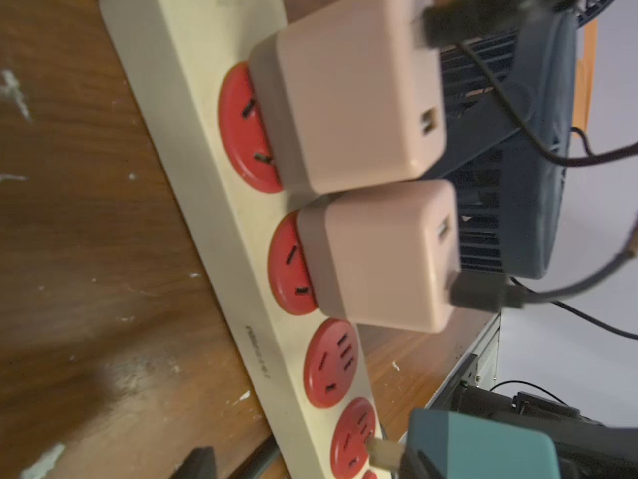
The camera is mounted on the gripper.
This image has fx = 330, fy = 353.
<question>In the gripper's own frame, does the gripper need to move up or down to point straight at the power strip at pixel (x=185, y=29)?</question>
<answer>up</answer>
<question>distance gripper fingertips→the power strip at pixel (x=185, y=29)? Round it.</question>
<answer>12 cm</answer>
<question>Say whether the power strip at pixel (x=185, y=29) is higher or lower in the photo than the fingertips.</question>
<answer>higher</answer>
